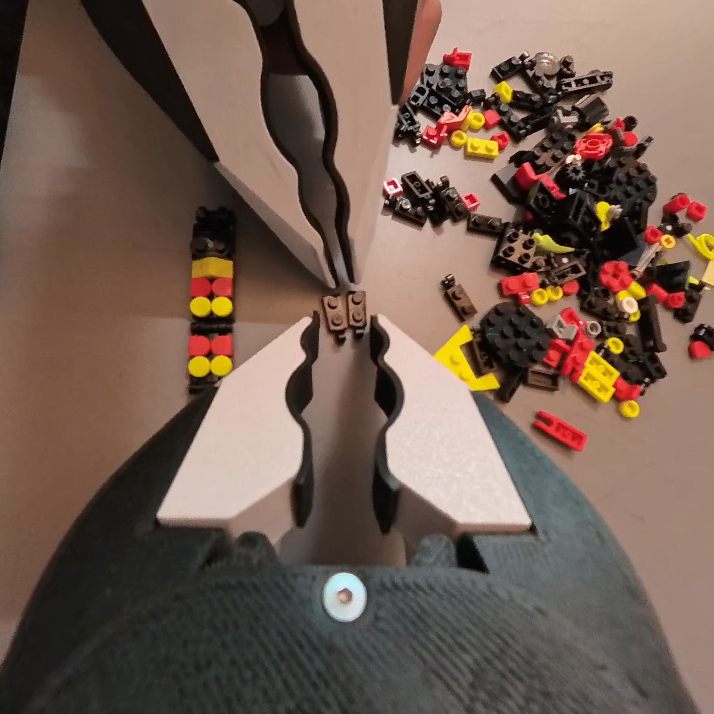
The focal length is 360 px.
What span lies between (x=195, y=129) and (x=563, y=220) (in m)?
0.159

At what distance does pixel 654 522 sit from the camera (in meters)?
0.164

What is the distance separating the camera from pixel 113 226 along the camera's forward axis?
150 millimetres

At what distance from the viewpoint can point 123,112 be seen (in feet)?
0.522

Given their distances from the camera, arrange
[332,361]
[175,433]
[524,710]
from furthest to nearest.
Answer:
1. [332,361]
2. [175,433]
3. [524,710]

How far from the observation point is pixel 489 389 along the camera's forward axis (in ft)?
0.526

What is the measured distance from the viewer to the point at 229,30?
0.312 ft

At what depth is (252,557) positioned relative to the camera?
0.189 feet

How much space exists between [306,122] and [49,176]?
11.7cm

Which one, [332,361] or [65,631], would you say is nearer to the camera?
[65,631]

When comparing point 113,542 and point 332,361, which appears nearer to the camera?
point 113,542

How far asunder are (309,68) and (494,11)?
6.84 inches

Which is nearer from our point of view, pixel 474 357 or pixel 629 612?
pixel 629 612

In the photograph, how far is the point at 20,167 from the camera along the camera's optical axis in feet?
0.484

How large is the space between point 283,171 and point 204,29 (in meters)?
0.040

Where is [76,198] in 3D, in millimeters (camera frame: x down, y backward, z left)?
(-69, -149, 121)

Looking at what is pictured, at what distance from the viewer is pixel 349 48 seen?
0.103 meters

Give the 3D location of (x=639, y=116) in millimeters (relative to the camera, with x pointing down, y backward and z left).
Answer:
(-138, -206, -160)

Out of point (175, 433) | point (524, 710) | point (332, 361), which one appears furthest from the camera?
point (332, 361)

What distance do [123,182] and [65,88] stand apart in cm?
5.4

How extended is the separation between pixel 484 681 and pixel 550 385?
142mm

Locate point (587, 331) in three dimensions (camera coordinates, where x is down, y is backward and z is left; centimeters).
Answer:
(-1.3, -17.1, -10.7)

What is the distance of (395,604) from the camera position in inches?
1.98
